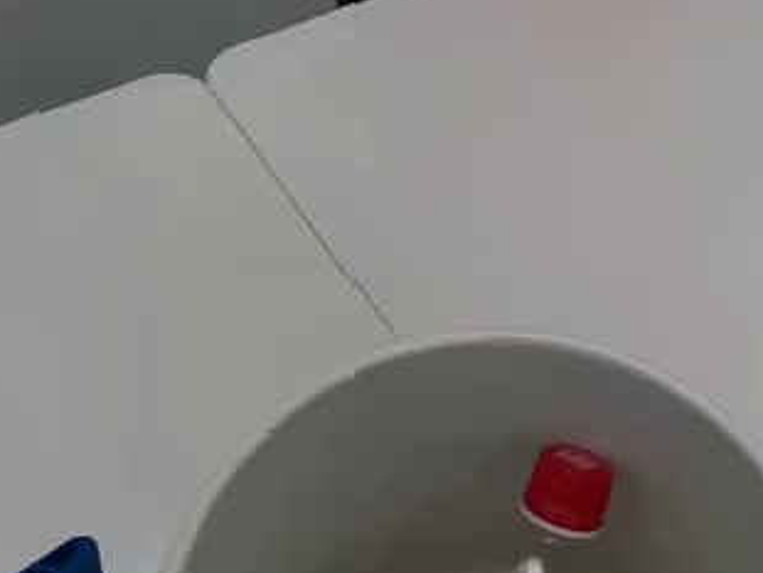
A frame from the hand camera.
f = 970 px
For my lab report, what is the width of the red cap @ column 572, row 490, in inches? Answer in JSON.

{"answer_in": 1.2}

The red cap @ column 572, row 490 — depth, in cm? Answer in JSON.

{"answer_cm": 36.7}

